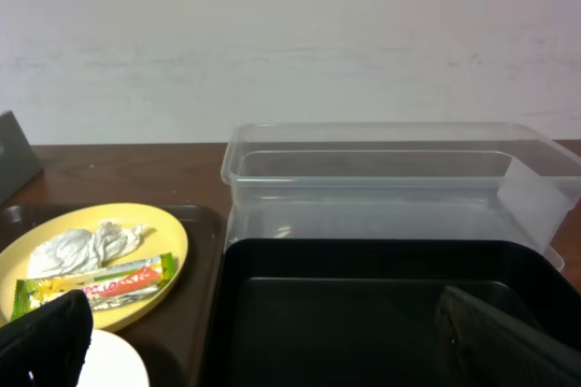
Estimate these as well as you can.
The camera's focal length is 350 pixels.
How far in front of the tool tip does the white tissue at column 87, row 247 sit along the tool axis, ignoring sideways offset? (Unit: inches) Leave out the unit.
8.0
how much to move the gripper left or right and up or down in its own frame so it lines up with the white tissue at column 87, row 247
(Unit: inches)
left: 6.3; down: 4.5
